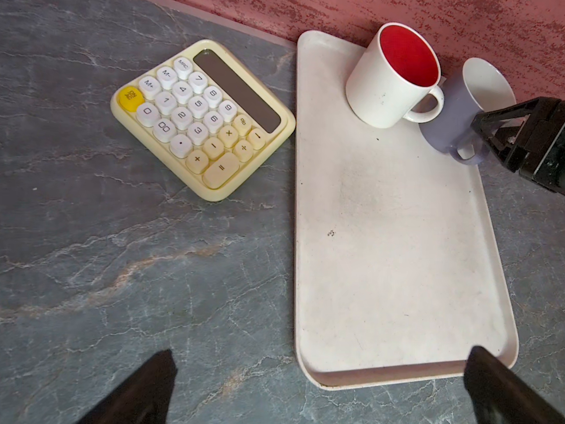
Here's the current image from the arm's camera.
[INFO] the tray at column 380, row 254 fingertip range: 24 centimeters
[INFO] the calculator at column 202, row 117 fingertip range: 25 centimeters
[INFO] the red-lined cup at column 385, row 90 fingertip range: 29 centimeters
[INFO] the lilac cup at column 452, row 117 fingertip range: 35 centimeters
